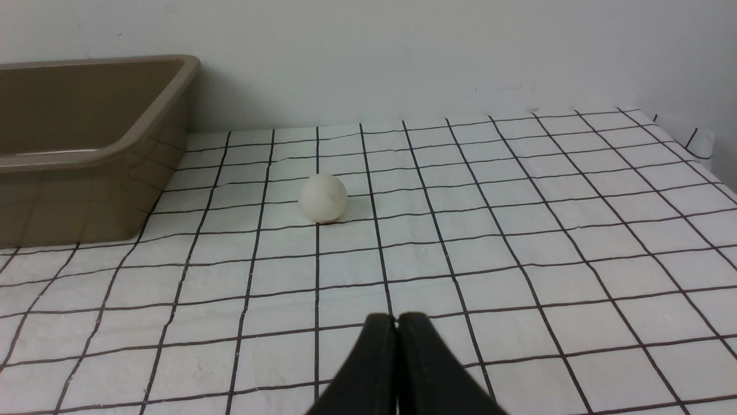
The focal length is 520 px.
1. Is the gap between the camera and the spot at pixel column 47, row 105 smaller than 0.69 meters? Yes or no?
Yes.
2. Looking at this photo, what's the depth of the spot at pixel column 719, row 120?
Approximately 60.8 centimeters.
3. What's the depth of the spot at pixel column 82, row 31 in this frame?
Approximately 52.8 centimeters.
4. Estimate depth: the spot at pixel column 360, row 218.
Approximately 43.8 centimeters.
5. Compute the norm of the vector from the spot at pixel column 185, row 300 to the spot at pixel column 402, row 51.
Approximately 33.8 centimeters.
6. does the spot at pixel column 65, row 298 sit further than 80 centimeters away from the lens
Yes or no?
No.
